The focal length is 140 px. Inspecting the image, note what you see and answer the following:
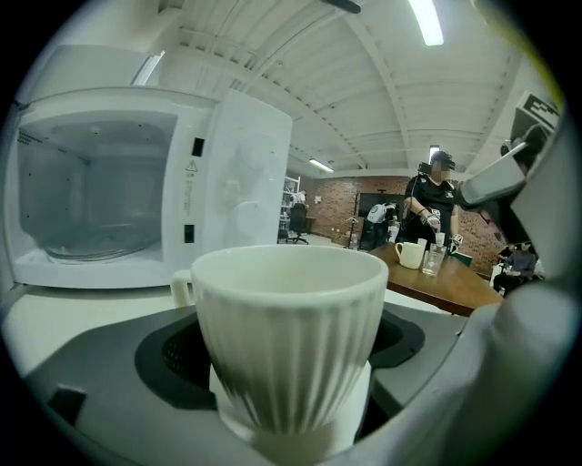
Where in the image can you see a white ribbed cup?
(286, 332)

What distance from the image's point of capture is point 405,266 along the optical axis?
0.468 m

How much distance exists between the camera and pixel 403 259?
471mm

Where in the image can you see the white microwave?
(118, 182)
